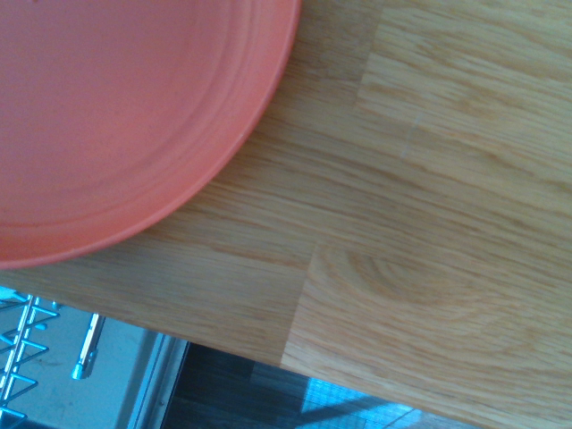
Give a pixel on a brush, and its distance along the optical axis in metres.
I'd need a view that shows the brush, and this one doesn't.

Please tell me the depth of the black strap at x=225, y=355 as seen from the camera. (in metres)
I'd need a view that shows the black strap, and this one doesn't.

I want to know how far point x=152, y=163 is from point x=526, y=68. (in metres)
Approx. 0.144 m.

How far is the plate at x=116, y=116 from where the picture was taken in metres?
Approx. 0.202 m.

